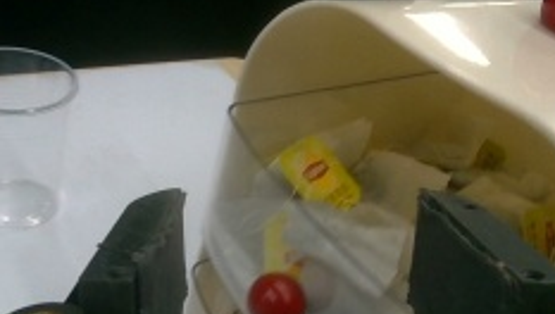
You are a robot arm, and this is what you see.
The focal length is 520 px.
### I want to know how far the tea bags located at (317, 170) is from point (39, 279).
about 19.4cm

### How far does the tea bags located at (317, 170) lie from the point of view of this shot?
about 19.1cm

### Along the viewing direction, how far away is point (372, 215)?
about 18.6cm

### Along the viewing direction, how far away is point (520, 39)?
about 15.0cm

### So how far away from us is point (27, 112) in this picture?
about 26.0cm

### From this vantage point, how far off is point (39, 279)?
about 29.0cm

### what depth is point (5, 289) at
about 27.9cm

